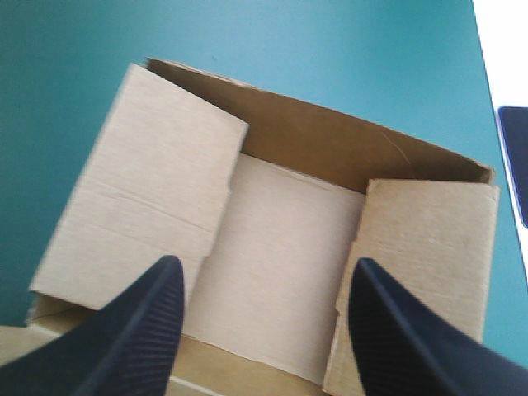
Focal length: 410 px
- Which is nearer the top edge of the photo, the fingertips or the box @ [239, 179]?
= the box @ [239, 179]
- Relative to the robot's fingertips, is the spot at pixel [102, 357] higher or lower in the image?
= lower
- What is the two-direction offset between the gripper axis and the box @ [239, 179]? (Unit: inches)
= left by 1.0; down by 2.9
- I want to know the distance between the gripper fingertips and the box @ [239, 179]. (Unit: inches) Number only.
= 11.5
